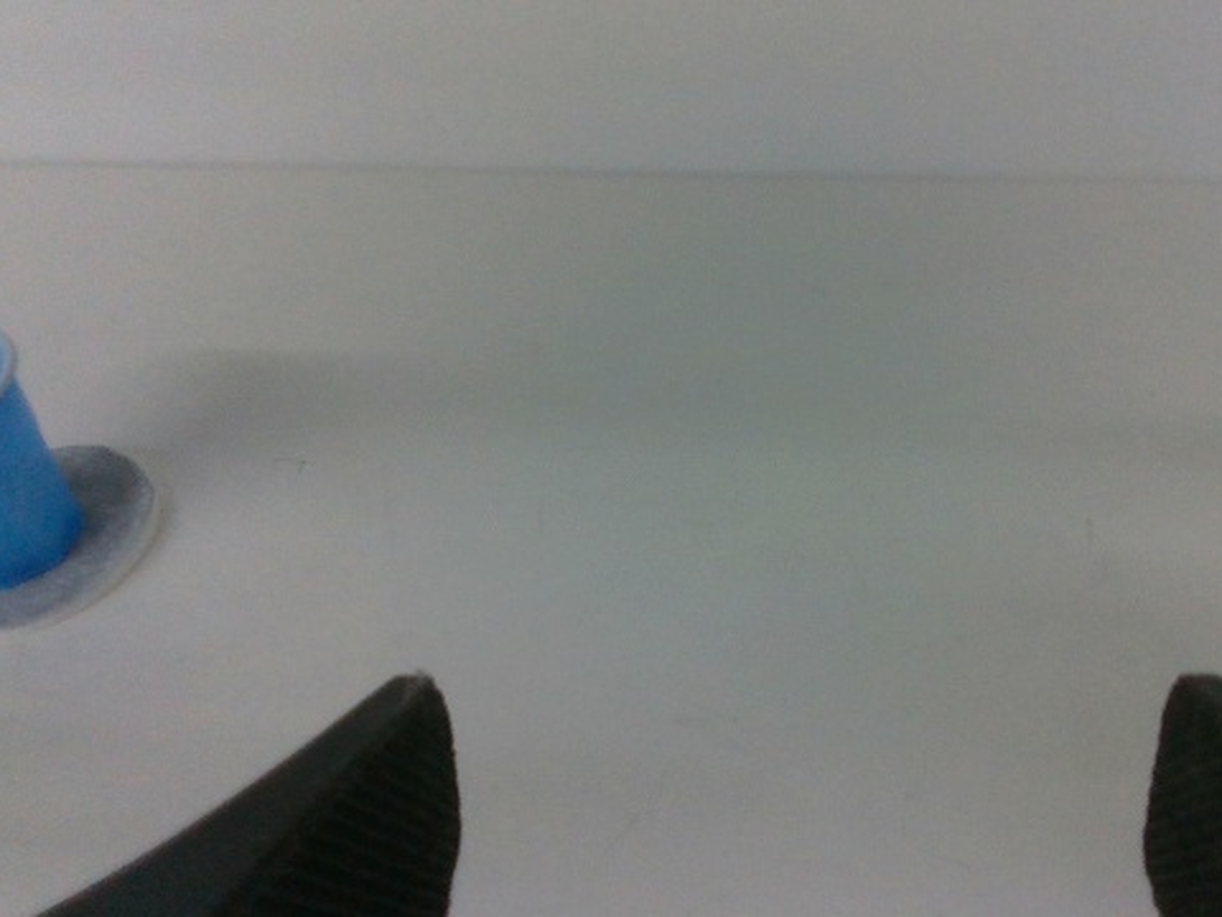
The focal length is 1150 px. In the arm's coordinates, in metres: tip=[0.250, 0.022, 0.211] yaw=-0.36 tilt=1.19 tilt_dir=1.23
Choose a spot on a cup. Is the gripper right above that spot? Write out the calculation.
Cup: at (6, 513)
Spot straight below the gripper: below the picture
Gap right in the picture ≈ -0.265 m
Gap up in the picture ≈ 0.212 m
Picture right, in the arm's axes = (cos(yaw), sin(yaw)) = (cos(-0.36), sin(-0.36)) = (0.936, -0.352)
Picture up, in the arm's axes = (-sin(yaw), cos(yaw)) = (0.352, 0.936)
Move = gap right × picture right + gap up × picture up = -0.265 × (0.936, -0.352) + 0.212 × (0.352, 0.936) = (-0.173, 0.292) m
Goal = tip + move = (0.250, 0.022) + (-0.173, 0.292) = (0.077, 0.314) m
Length of the move = √((-0.173)² + 0.292²) = 0.339 m
Lined up (within 0.02 m)? 0.339 ≥ 0.02, so no
